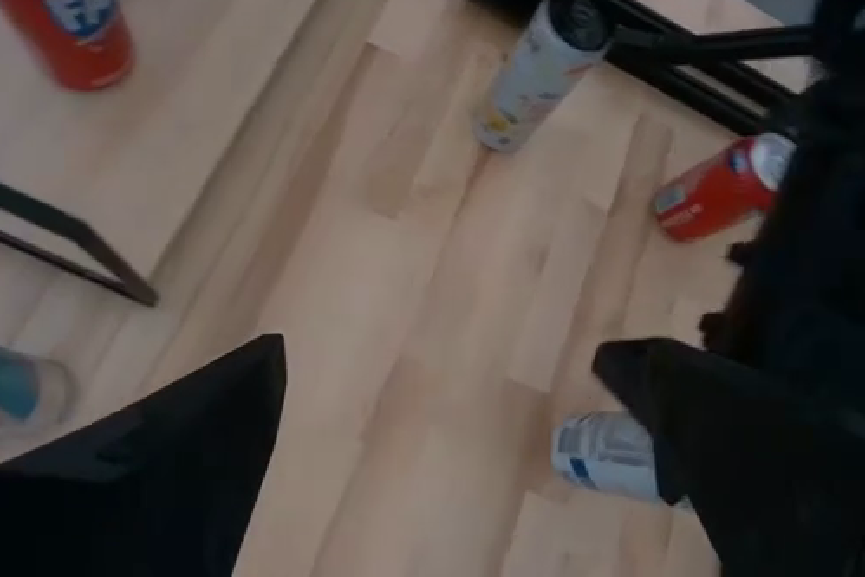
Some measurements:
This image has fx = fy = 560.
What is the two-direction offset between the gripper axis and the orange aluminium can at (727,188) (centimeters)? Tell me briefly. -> Shift 23.8 cm right and 3.9 cm down.
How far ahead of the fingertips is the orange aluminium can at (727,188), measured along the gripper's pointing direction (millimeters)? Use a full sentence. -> In the gripper's forward direction, the gap from the tips to the orange aluminium can at (727,188) measures 366 mm.
